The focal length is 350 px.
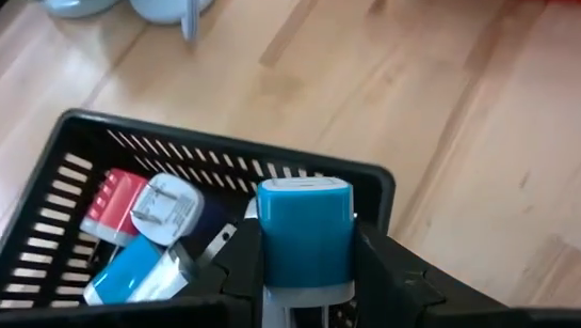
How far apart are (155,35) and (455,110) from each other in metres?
0.196

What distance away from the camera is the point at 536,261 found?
152 millimetres

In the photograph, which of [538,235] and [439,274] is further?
[538,235]

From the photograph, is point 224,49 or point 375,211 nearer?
point 375,211

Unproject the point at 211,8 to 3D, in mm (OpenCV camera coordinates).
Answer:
(-53, -105, 234)

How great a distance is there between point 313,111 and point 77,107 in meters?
0.158

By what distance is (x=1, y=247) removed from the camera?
0.450ft

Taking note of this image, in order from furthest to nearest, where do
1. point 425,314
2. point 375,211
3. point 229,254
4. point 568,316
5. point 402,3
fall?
1. point 402,3
2. point 375,211
3. point 229,254
4. point 425,314
5. point 568,316

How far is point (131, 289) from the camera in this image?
0.135 metres

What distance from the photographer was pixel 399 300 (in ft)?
0.221

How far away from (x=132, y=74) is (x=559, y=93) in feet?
0.811

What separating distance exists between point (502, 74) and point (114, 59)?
0.240 m

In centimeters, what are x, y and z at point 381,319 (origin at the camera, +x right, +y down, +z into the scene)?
(2.0, 3.5, 7.6)

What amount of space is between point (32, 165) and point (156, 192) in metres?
0.129

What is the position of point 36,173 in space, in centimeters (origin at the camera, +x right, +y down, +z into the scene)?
(-10.9, 0.4, 14.5)

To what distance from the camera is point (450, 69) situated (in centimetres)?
19.0

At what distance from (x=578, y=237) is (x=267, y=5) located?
21.1 cm

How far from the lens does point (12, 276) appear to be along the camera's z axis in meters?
0.139

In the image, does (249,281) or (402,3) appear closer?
(249,281)

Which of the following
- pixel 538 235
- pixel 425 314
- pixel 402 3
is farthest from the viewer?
pixel 402 3

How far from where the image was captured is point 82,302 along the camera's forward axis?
0.163m

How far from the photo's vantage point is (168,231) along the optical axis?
142mm

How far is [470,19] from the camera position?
0.199m
